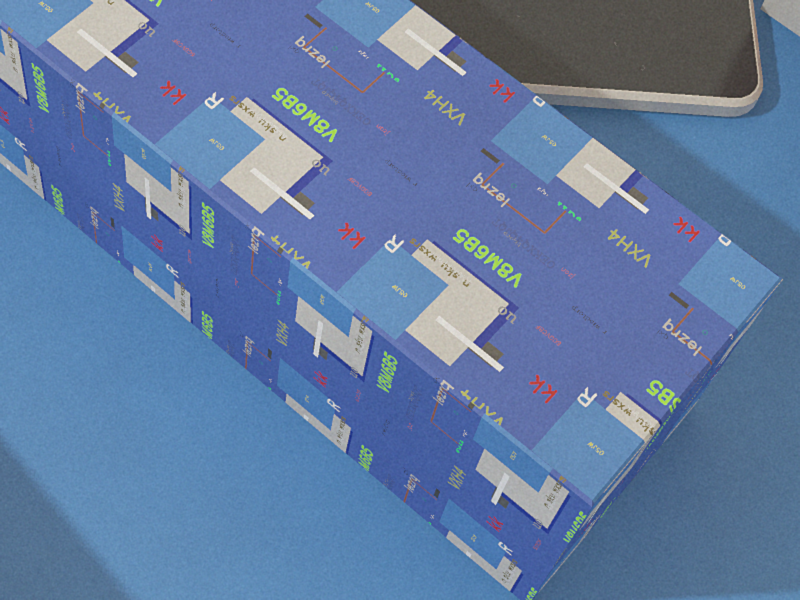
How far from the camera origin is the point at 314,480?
0.390 metres

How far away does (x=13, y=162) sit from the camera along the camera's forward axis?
41.3 centimetres

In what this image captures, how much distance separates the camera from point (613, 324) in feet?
1.105

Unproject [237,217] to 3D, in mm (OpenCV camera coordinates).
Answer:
(-35, -18, 339)

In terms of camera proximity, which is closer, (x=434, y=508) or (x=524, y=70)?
(x=434, y=508)

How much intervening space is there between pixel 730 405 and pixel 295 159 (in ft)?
0.465

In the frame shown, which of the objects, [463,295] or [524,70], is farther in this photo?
[524,70]

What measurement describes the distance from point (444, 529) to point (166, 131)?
0.389ft

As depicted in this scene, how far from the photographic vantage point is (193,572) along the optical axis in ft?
1.233

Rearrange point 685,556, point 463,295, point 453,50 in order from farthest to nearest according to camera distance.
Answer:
point 685,556 → point 453,50 → point 463,295

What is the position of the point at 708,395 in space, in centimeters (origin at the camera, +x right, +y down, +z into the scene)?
(8.2, 2.5, 41.3)

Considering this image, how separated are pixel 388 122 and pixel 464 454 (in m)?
0.077

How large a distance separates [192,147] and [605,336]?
100 mm

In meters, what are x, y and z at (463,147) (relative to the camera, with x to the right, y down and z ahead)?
(0.014, -0.035, 0.353)

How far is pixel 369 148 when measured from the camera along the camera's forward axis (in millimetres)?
350

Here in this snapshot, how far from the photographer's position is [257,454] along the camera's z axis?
0.391 meters

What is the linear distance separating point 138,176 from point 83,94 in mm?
23

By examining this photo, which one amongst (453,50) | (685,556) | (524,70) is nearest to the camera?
(453,50)

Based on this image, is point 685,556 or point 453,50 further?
point 685,556

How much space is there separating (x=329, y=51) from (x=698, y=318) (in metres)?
0.104

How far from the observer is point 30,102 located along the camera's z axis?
1.231 feet

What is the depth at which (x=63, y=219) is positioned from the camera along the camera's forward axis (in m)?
0.416

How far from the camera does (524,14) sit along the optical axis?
1.491ft
